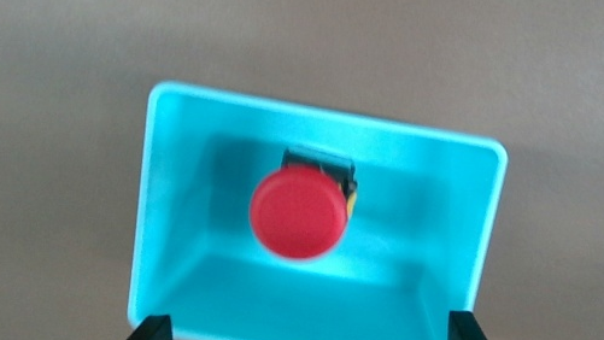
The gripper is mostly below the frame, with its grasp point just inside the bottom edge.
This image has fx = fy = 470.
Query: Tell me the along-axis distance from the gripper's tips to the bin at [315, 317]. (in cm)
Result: 6.2 cm
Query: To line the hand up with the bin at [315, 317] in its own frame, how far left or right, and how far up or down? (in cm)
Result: 0.3 cm to the left; 2.7 cm down
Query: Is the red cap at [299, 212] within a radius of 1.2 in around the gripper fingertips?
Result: No
